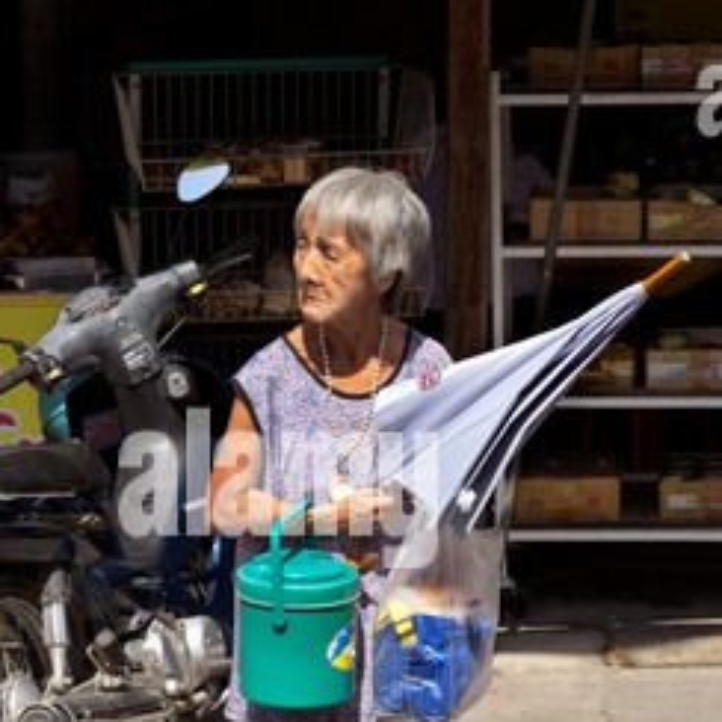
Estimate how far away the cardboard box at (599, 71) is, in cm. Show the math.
Edge pixels: (526, 69), (639, 67)
Real span ≈ 38.2 cm
Span in the image = √((639 - 526)² + (69 - 67)²) = 113 px
Focal length ≈ 2440 px
Distance from the camera = focal length × real span / span in the image = 2440 × 38.2 / 113 = 824.8 cm
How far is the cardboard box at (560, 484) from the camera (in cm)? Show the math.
Edge pixels: (514, 490), (621, 490)
Real span ≈ 36.8 cm
Span in the image = 621 - 514 = 107 px
Distance from the camera = focal length × real span / span in the image = 2440 × 36.8 / 107 = 839.2 cm
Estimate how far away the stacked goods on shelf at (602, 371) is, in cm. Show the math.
Edge pixels: (577, 383), (635, 383)
Real span ≈ 19.9 cm
Span in the image = 635 - 577 = 58 px
Distance from the camera = focal length × real span / span in the image = 2440 × 19.9 / 58 = 837.2 cm
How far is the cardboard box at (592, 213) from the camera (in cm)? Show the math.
Edge pixels: (528, 217), (643, 217)
Real span ≈ 38.7 cm
Span in the image = 643 - 528 = 115 px
Distance from the camera = focal length × real span / span in the image = 2440 × 38.7 / 115 = 821.1 cm
